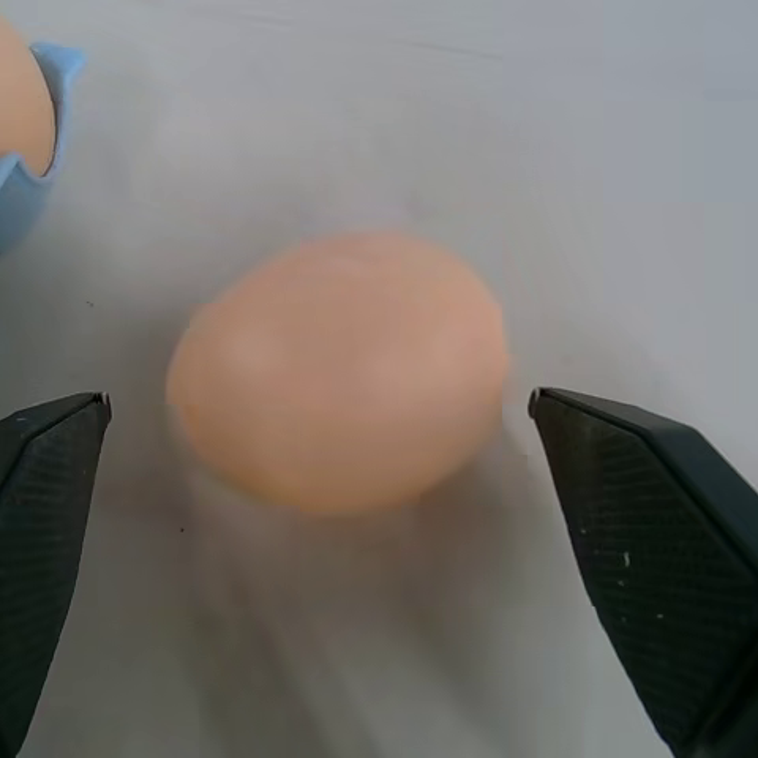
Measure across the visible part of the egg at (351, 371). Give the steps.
Actual span ≈ 5.0 cm
Opposite edges: (215, 471), (479, 279)
Span in the image = √((479 - 215)² + (471 - 279)²) = 326 px
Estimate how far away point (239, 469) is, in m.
0.090
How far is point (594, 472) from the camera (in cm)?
8.3
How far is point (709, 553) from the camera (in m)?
0.062
